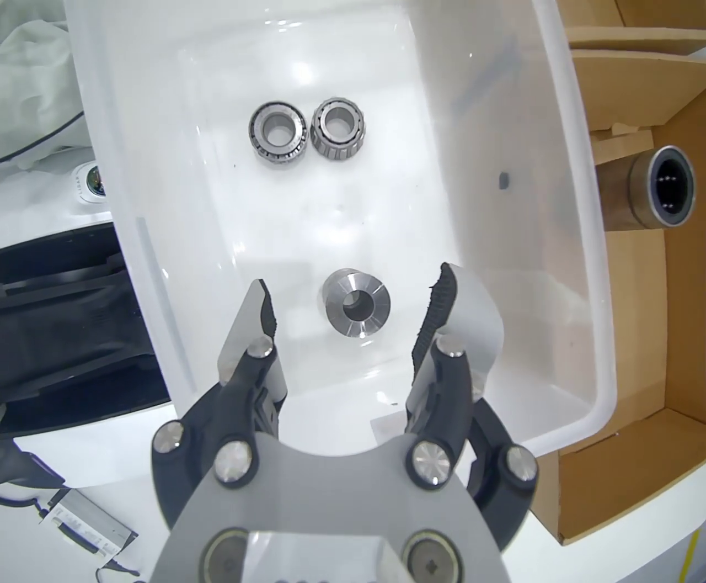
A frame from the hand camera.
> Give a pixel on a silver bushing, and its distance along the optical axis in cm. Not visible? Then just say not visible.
(358, 314), 15.1 centimetres
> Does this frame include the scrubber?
nope
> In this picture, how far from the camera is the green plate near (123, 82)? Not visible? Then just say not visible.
not visible
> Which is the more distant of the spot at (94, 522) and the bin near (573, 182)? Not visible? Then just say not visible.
the spot at (94, 522)
